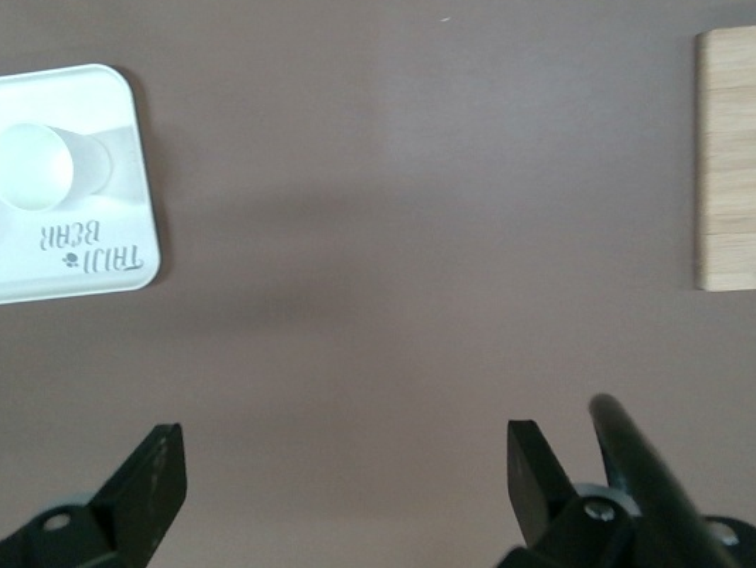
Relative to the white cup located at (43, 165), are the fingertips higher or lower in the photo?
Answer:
Lower.
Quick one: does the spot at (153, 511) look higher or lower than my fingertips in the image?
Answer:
Lower.
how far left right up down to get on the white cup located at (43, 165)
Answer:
Left 11.2 inches, up 3.2 inches.
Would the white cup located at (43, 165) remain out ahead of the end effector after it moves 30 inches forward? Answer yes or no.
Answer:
No.
